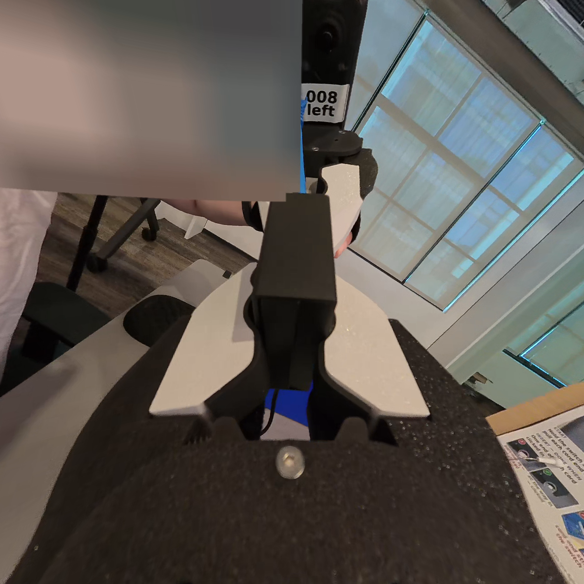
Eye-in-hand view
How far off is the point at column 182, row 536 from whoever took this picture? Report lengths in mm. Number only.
39
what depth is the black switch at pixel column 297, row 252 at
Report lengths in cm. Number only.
8.1
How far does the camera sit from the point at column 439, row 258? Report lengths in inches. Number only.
119.9
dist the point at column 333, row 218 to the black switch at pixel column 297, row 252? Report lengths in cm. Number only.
7.3
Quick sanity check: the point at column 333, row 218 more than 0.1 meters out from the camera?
yes
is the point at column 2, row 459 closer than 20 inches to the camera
yes
